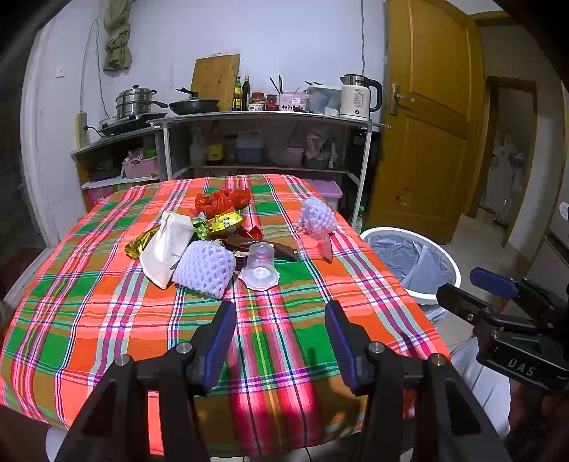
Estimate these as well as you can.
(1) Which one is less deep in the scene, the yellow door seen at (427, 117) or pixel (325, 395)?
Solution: pixel (325, 395)
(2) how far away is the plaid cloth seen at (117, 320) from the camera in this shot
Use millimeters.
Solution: 172 millimeters
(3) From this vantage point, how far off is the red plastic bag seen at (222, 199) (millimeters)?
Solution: 359 millimeters
